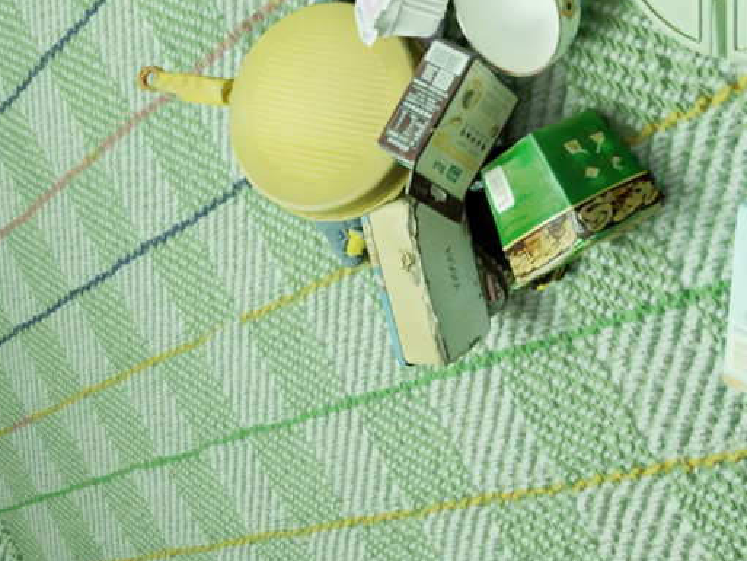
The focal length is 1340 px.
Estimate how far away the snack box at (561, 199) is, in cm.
110.7
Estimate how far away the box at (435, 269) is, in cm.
122.3
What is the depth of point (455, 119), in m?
1.09
